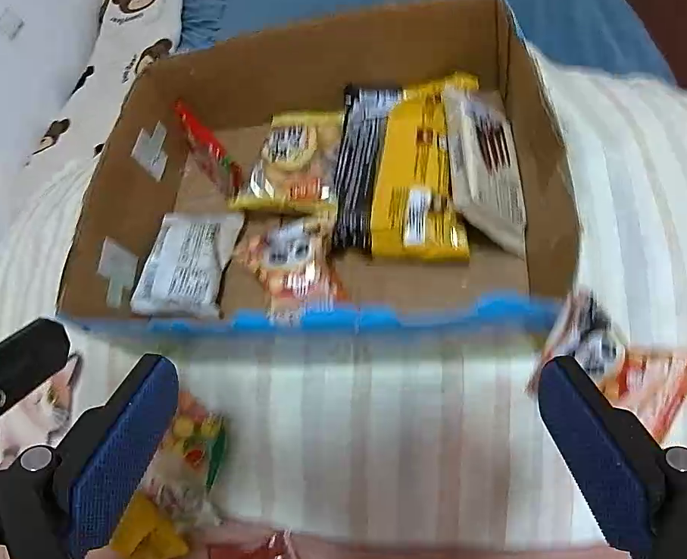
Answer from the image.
The estimated depth of point [646, 147] from the camera is 13in.
Given the orange packet at [648, 389] and point [502, 62], the farther one from the lens is point [502, 62].
Between point [106, 74] and point [426, 193], the object deeper in the scene is point [106, 74].
Relative to the camera, point [496, 274] sits at a depth of 13in.
Looking through the camera, point [632, 325] is about 11in away.
Point [632, 387] sits 10in from the camera.
